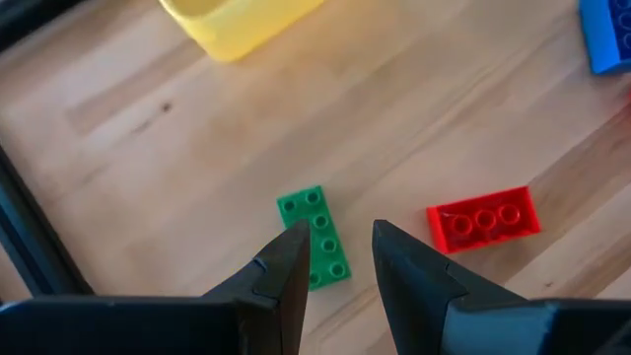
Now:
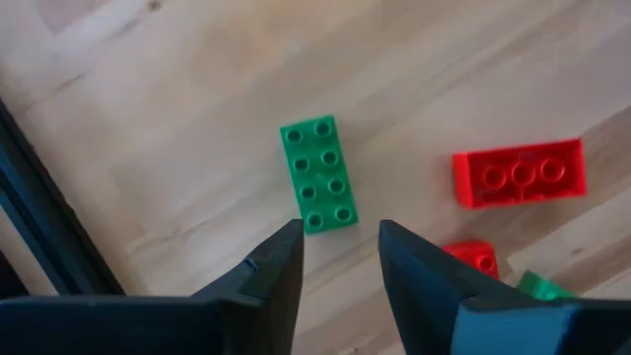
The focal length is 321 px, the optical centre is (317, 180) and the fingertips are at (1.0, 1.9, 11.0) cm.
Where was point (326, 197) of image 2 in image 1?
[321, 256]
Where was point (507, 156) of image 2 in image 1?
[469, 206]
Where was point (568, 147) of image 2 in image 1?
[518, 193]
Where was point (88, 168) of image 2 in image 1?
[107, 248]
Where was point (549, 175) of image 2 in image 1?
[508, 218]
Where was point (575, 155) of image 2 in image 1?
[525, 199]
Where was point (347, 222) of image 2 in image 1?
[341, 277]
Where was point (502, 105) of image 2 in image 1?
[460, 163]
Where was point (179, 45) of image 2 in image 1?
[188, 138]
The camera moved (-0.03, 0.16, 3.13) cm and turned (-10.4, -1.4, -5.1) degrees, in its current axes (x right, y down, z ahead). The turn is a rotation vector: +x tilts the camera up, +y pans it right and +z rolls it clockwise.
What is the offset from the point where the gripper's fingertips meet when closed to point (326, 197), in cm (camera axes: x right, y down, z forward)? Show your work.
Same point in image 1: (321, 256)
Lens distortion: small
Without the rotation = (321, 256) rotated by (10.4, 1.4, 5.1) degrees = (325, 197)
Shift in x = 325 - 326 = -1 px, too small to triangulate
Depth by eye: about 17.9 cm
Right of the camera = (x - centre x) * depth / focal length = (326 - 317) * 17.9 / 321 = 0.5 cm
Down from the camera = (y - centre y) * depth / focal length = (197 - 180) * 17.9 / 321 = 0.9 cm
Offset = (right, down, depth) - fingertips = (0.5, 0.9, 17.9) - (1.0, 1.9, 11.0) = (-0.5, -1.0, 6.9) cm
Between the fingers? no
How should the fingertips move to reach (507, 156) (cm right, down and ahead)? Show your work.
Same point in image 1: (469, 206)
Lens distortion: small
Without the rotation = (469, 206) rotated by (10.4, 1.4, 5.1) degrees = (478, 162)
Shift in x = 478 - 507 = -29 px
Pixels from centre = 478 - 317 = 161 px
Depth = (focal length * move right - pixels from centre * move ahead) / shift = (321 * (-0.03) - 161 * 3.13) / (-29) = (-9.63 - 503.93) / (-29) = -513.56 / (-29) = 17.7 cm
Right of the camera = (x - centre x) * depth / focal length = (507 - 317) * 17.7 / 321 = 10.5 cm
Down from the camera = (y - centre y) * depth / focal length = (156 - 180) * 17.7 / 321 = -1.3 cm
Offset = (right, down, depth) - fingertips = (10.5, -1.3, 17.7) - (1.0, 1.9, 11.0) = (9.5, -3.2, 6.7) cm
Between the fingers? no
